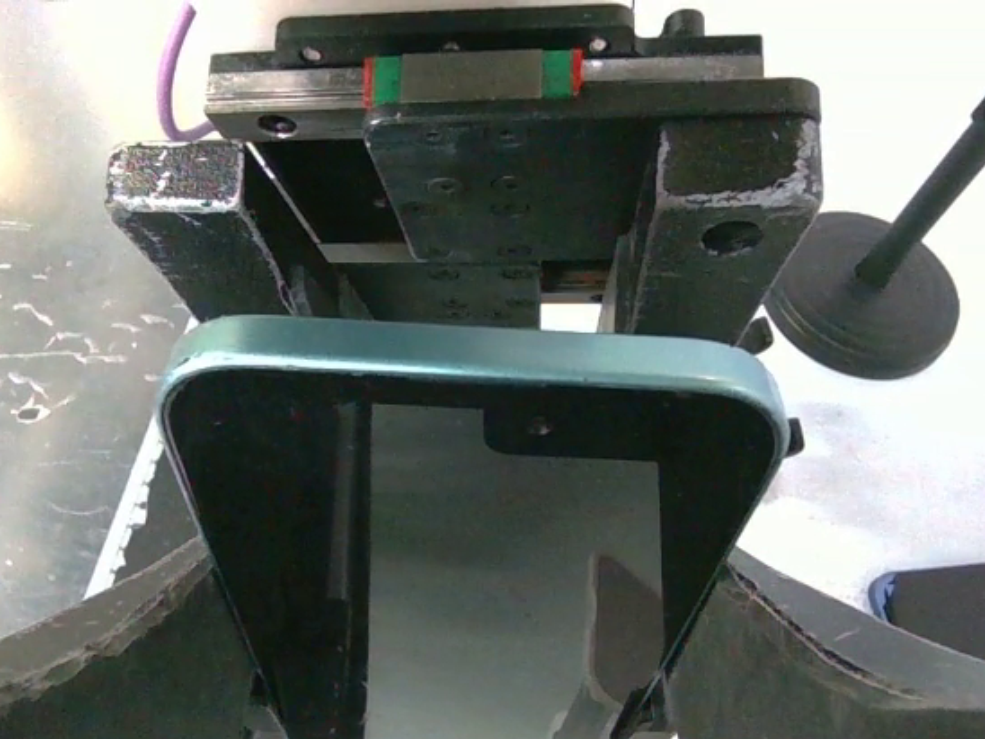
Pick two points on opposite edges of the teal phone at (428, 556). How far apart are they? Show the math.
Physical size ≈ 6.7 cm
Edges: (208, 544), (715, 572)
Size in pixels = sqrt((715 - 208)^2 + (572 - 544)^2) = 508 px
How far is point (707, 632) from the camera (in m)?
0.110
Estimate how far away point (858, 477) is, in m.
0.397
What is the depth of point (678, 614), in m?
0.110
